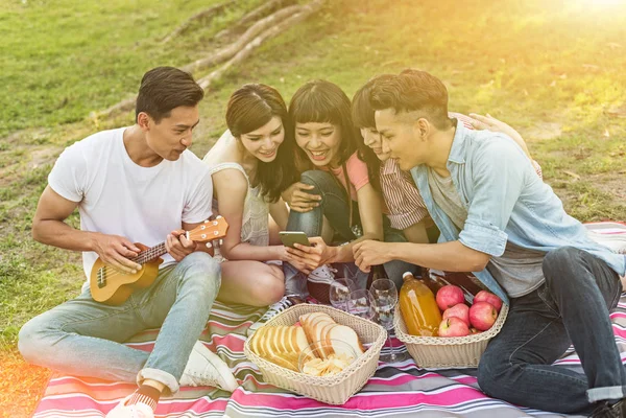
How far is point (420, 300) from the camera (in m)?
3.672
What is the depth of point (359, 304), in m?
3.883
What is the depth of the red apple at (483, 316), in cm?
348.6
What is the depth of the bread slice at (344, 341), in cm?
350.6
